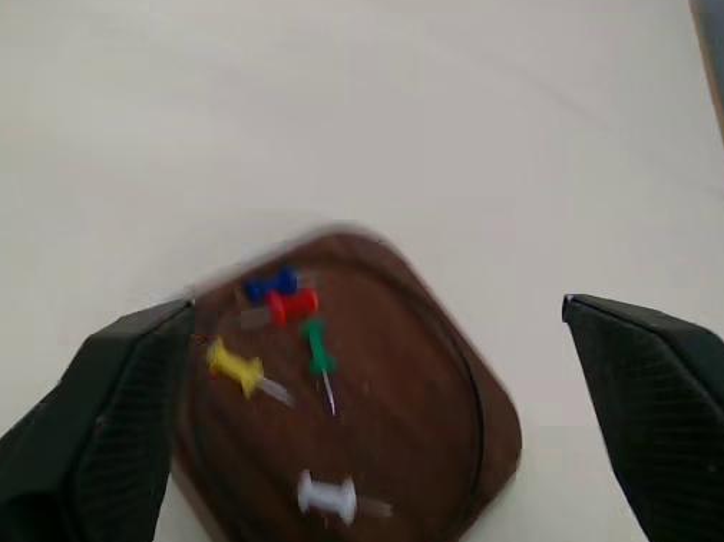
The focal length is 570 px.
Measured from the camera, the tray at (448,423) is 17.4 cm away.
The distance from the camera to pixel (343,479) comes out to 15.3 cm.
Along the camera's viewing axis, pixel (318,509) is 14.6 cm out.
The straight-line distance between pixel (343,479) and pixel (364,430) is 1.5 cm.
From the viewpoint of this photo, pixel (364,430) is 16.2 cm away.
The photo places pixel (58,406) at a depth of 6.3 cm.
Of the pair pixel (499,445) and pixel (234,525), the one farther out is pixel (499,445).
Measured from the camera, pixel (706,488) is 6.9 cm away.
